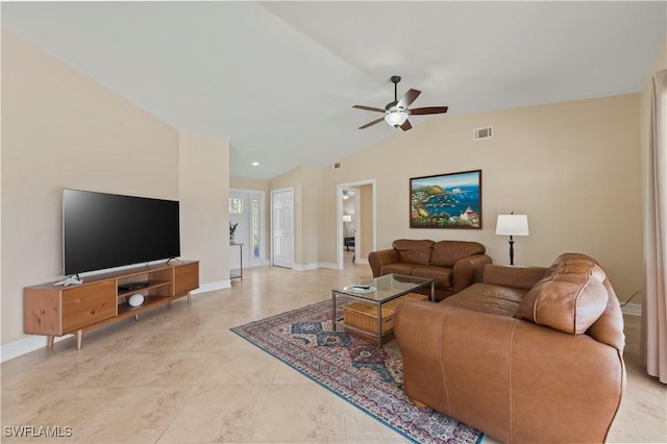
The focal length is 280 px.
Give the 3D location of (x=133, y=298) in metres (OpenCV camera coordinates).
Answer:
(-2.31, 0.89, 3.25)

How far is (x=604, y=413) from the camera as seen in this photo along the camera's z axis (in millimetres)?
1185

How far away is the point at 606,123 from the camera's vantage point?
3.63 metres

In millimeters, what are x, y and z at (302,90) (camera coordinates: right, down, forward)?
(-401, -1718, 3662)

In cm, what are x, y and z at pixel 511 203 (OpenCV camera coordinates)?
(274, -28, 433)

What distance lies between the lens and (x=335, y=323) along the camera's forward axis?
118 inches

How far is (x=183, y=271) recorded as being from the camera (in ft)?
12.7

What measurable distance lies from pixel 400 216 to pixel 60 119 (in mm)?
5021

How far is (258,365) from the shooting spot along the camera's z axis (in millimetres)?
2330

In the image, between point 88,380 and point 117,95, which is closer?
point 88,380

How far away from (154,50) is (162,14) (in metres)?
0.49

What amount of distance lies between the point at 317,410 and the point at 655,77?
3269mm

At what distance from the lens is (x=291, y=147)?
18.6 ft

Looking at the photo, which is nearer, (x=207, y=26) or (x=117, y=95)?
(x=207, y=26)

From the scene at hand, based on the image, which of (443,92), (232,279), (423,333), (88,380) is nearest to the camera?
(423,333)

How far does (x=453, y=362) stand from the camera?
148cm

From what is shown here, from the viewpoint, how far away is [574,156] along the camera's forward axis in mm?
3826

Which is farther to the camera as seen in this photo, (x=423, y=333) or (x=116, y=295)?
(x=116, y=295)

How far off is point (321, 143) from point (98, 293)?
424cm

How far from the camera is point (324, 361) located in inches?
93.4

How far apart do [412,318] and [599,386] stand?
0.81 m

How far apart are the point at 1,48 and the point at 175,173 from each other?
2100 mm

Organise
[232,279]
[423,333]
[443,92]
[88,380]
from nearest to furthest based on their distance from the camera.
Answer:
[423,333], [88,380], [443,92], [232,279]
